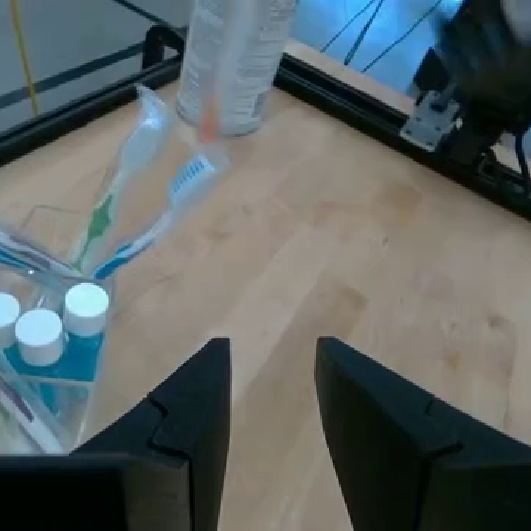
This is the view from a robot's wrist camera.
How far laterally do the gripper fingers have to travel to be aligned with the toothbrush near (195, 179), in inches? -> My estimate is 1.0 inches left.
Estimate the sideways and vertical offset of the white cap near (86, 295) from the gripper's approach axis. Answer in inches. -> Shift 3.3 inches left and 1.7 inches down.
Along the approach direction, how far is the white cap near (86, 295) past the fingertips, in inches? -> 5.3 inches along the approach axis.
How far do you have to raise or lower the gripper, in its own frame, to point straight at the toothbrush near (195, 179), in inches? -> Estimate: 0.7 inches up.
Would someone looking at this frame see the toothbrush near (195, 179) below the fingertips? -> No.
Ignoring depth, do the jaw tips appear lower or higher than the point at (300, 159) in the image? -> In the image, the jaw tips appear lower than the point at (300, 159).
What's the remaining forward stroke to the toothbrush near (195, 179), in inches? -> About 5.2 inches.
